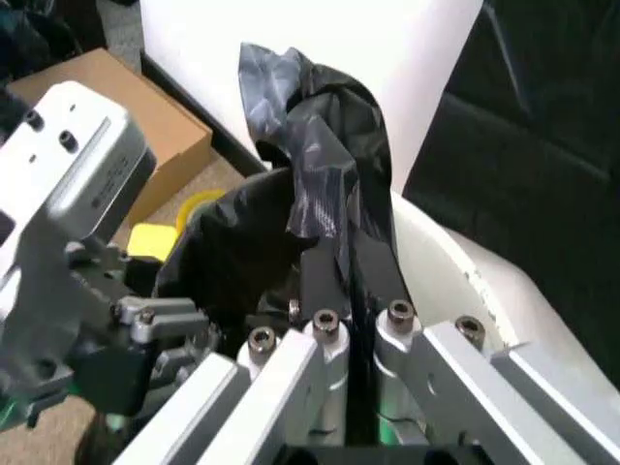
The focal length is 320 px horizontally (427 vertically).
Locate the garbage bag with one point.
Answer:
[290,195]

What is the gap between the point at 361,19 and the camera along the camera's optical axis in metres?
0.388

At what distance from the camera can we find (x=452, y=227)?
378 millimetres

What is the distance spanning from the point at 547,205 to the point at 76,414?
1.826ft

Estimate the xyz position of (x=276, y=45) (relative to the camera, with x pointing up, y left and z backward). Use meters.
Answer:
(0.217, 0.044, -0.484)

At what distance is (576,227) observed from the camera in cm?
30.4

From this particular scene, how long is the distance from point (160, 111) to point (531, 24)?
582mm

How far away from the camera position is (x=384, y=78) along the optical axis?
0.401m

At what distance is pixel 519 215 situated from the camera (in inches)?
12.96

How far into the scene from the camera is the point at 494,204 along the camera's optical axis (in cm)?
33.9

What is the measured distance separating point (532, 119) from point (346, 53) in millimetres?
225

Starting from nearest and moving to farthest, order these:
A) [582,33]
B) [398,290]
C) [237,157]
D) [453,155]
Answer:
[398,290] → [582,33] → [453,155] → [237,157]

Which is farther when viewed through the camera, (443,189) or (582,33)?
(443,189)

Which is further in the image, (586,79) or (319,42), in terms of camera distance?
(319,42)

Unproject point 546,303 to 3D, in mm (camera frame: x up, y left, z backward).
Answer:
(-59, -272, -352)

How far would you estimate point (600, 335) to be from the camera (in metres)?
0.325

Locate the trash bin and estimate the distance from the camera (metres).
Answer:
[465,280], 0.260 metres

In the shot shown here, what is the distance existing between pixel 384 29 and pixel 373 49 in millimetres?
23

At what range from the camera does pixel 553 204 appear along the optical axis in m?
0.308
